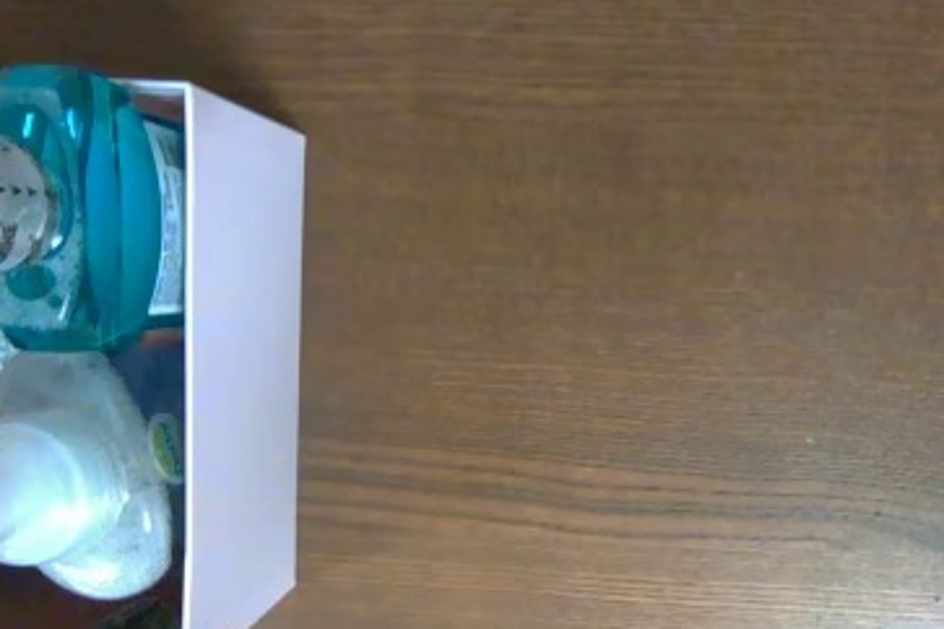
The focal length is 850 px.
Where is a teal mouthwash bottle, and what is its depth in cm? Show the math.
Position in the image: (35, 198)
Endpoints: (1, 74), (1, 326)
Apparent span = 326 - 74 = 252 px
Real span: about 6.5 cm
Depth = focal length * real span / apparent span = 850 * 6.5 / 252 = 21.9 cm
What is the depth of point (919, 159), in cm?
33.7
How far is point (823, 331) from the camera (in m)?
0.34
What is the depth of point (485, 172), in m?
0.34
